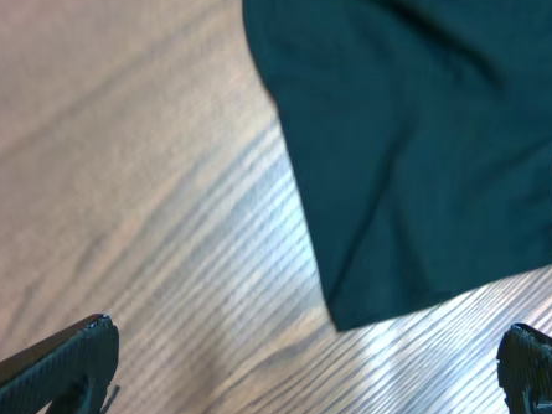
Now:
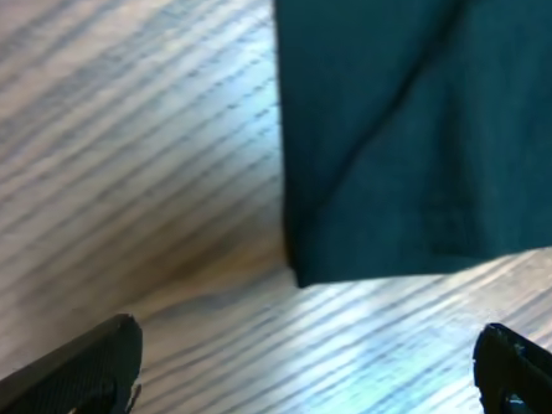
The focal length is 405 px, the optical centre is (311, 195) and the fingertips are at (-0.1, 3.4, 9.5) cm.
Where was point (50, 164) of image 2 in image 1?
[198, 288]
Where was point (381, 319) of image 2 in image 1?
[395, 346]
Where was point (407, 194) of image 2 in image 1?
[389, 266]
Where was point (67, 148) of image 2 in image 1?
[205, 278]
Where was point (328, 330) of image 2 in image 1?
[363, 358]
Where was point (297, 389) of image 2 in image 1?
[352, 400]
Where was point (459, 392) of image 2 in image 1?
[461, 389]
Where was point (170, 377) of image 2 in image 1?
[276, 400]
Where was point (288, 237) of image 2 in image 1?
[327, 304]
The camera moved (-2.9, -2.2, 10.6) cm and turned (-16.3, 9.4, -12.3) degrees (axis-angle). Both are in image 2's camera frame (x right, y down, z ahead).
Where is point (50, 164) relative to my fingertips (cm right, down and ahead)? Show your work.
Match in image 1: (198, 288)
Lens distortion: small
Corrected for the turn = (198, 288) rotated by (16.3, -9.4, 12.3) degrees = (119, 139)
Disparity in x = 119 - 50 = 69 px
Pixels from centre = 119 - 311 = -192 px
Depth = (focal length * move right - pixels from centre * move ahead) / disparity = (405 * (-2.9) - (-192) * 10.6) / 69 = (-1174.5 - (-2035.2)) / 69 = 860.7 / 69 = 12.5 cm
Right of the camera = (x - centre x) * depth / focal length = (50 - 311) * 12.5 / 405 = -8.1 cm
Down from the camera = (y - centre y) * depth / focal length = (164 - 195) * 12.5 / 405 = -1.0 cm
From the fingertips = (right, down, depth) - fingertips = (-8.1, -1.0, 12.5) - (-0.1, 3.4, 9.5) = (-8.0, -4.4, 3.0) cm
Between the fingers? no
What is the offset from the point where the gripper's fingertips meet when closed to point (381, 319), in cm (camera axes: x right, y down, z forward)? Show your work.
Match in image 1: (395, 346)
Lens distortion: small
Corrected for the turn = (395, 346) rotated by (16.3, -9.4, 12.3) degrees = (305, 230)
Disparity in y = 230 - 319 = -89 px
Pixels from centre = 230 - 195 = 35 px
Depth = (focal length * move down - pixels from centre * move ahead) / disparity = (405 * (-2.2) - 35 * 10.6) / (-89) = (-891 - 371) / (-89) = -1262 / (-89) = 14.2 cm
Right of the camera = (x - centre x) * depth / focal length = (381 - 311) * 14.2 / 405 = 2.5 cm
Down from the camera = (y - centre y) * depth / focal length = (319 - 195) * 14.2 / 405 = 4.3 cm
From the fingertips = (right, down, depth) - fingertips = (2.5, 4.3, 14.2) - (-0.1, 3.4, 9.5) = (2.6, 0.9, 4.7) cm
Between the fingers? no
